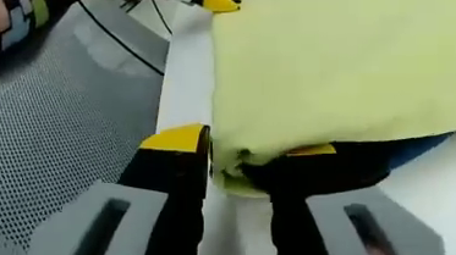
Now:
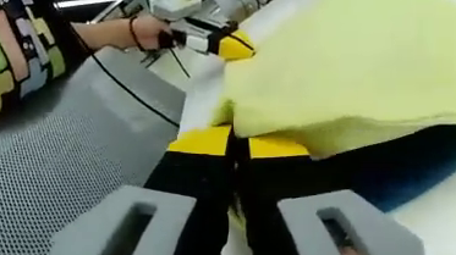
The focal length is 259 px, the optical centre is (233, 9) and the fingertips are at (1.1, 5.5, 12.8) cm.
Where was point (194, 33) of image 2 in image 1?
out of view
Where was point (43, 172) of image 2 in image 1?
[29, 128]
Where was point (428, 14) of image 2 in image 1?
out of view
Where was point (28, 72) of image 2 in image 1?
[10, 23]
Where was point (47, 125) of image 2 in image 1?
[30, 77]
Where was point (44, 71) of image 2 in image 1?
[27, 21]
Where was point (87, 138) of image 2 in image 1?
[72, 88]
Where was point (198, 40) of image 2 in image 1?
out of view
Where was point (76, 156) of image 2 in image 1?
[61, 108]
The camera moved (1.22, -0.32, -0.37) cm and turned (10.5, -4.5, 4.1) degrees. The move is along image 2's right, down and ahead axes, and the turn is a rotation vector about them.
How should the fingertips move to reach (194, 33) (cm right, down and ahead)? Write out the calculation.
Match in image 1: out of view, so can't triangulate
Depth ~ 38.0 cm
Right of the camera = (x - centre x) * depth / focal length = (194 - 233) * 38.0 / 259 = -5.7 cm
Down from the camera = (y - centre y) * depth / focal length = (33 - 9) * 38.0 / 259 = 3.5 cm
From the fingertips = (right, down, depth) - fingertips = (-5.7, 3.5, 38.0) - (1.1, 5.5, 12.8) = (-6.8, -2.0, 25.2) cm
Is that point where the fingertips would close? no
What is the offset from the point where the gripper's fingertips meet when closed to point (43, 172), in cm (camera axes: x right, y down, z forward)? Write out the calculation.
Match in image 1: (29, 128)
Lens distortion: too large to triangulate
Depth ~ 14.9 cm
Right of the camera ~ -17.2 cm
Down from the camera ~ 14.7 cm
From the fingertips = (right, down, depth) - fingertips = (-17.2, 14.7, 14.9) - (1.1, 5.5, 12.8) = (-18.3, 9.2, 2.1) cm
Is that point where the fingertips would close? no
